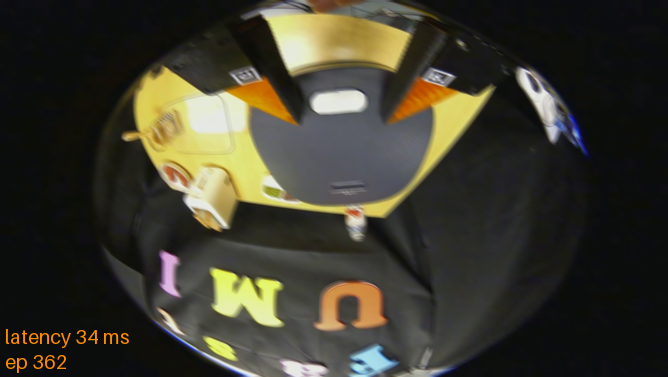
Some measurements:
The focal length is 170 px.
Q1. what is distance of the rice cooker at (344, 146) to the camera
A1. About 0.177 metres

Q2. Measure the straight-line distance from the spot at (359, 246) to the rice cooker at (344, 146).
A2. About 0.638 metres

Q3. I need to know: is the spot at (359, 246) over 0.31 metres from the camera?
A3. Yes

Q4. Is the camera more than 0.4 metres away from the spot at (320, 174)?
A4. No

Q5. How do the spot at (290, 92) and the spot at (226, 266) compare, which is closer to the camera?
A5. The spot at (290, 92)

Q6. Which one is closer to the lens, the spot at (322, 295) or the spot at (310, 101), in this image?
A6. The spot at (310, 101)

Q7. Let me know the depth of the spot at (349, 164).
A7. About 0.199 metres

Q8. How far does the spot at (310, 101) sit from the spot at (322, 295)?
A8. About 0.719 metres

